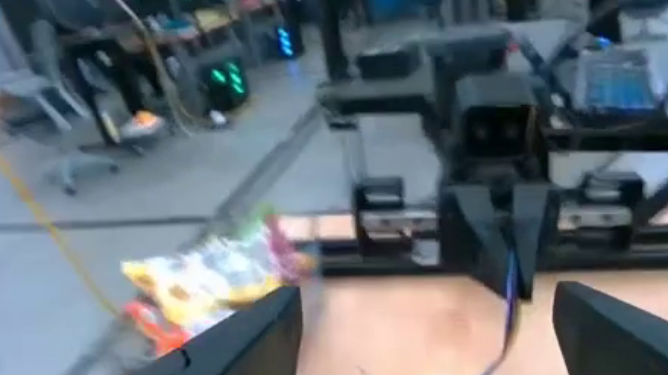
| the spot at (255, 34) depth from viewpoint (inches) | 215.6 |
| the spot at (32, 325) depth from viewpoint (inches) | 90.1 |
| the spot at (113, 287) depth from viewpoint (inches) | 96.5 |
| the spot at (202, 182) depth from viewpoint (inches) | 134.2 |
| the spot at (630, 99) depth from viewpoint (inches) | 30.4 |
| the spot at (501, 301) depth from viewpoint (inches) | 21.6 |
